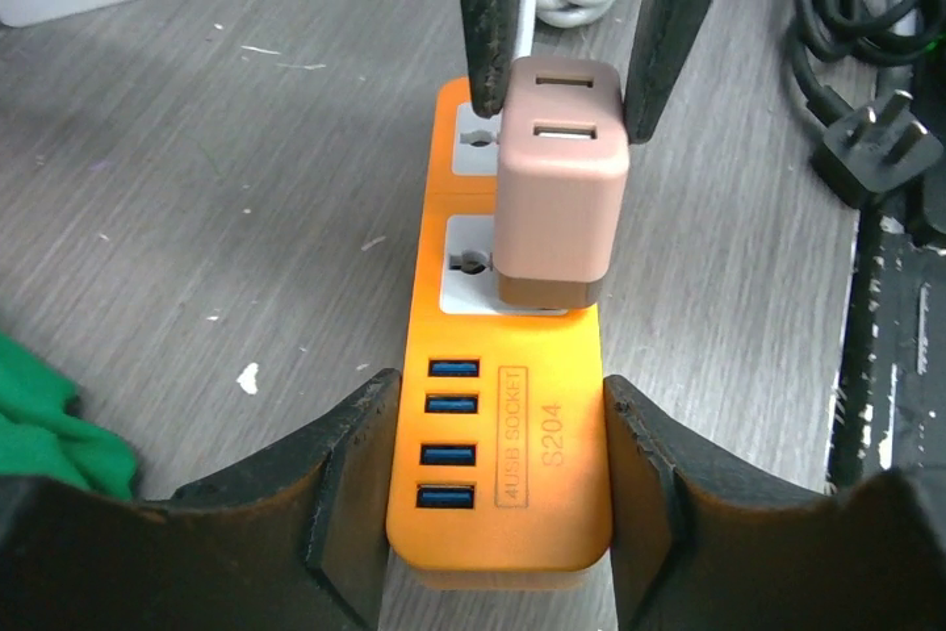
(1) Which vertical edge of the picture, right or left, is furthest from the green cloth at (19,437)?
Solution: Right
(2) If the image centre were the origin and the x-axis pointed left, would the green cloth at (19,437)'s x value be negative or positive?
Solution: Positive
